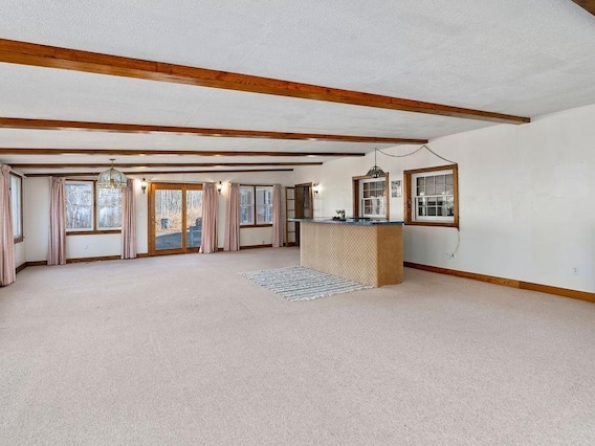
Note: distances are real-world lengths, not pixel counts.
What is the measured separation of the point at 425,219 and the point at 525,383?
5.08 meters

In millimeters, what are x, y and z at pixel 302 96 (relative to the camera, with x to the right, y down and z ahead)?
(45, -1195, 3541)

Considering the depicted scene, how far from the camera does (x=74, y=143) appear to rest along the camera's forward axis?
5.51m

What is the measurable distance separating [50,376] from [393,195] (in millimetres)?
6664

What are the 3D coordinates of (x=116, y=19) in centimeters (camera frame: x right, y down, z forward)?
(-104, -117, 216)

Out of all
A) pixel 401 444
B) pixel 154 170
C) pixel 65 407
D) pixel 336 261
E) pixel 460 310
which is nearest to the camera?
pixel 401 444

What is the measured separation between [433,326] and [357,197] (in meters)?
5.54

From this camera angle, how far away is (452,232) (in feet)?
22.0

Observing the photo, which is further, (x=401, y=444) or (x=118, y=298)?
(x=118, y=298)

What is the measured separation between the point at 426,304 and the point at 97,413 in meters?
3.77

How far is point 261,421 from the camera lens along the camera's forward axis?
222cm

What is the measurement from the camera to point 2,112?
12.4 feet

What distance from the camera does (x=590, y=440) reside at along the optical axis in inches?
78.2

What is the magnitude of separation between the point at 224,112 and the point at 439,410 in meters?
3.57

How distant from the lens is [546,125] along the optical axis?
514cm

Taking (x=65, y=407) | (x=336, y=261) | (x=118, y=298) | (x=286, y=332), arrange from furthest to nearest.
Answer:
(x=336, y=261)
(x=118, y=298)
(x=286, y=332)
(x=65, y=407)

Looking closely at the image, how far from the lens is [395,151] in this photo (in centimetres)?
783

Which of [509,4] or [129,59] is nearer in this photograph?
[509,4]

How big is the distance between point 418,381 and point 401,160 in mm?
5731

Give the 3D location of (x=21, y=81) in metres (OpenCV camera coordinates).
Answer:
(-2.19, -1.12, 2.99)

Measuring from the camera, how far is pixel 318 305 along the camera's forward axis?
4771 millimetres

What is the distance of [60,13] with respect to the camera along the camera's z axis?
2.06 meters

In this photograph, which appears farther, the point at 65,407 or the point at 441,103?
the point at 441,103
